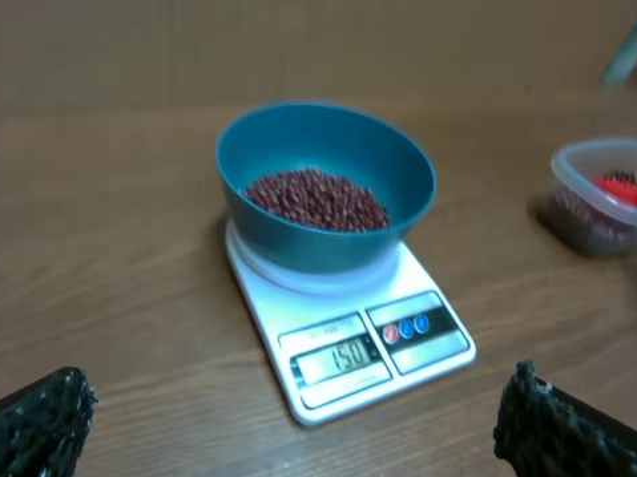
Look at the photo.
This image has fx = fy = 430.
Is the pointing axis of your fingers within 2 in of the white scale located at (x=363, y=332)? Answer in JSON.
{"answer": false}

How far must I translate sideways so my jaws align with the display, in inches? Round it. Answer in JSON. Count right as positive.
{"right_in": 1}

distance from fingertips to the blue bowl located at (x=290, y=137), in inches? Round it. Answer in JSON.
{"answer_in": 13}

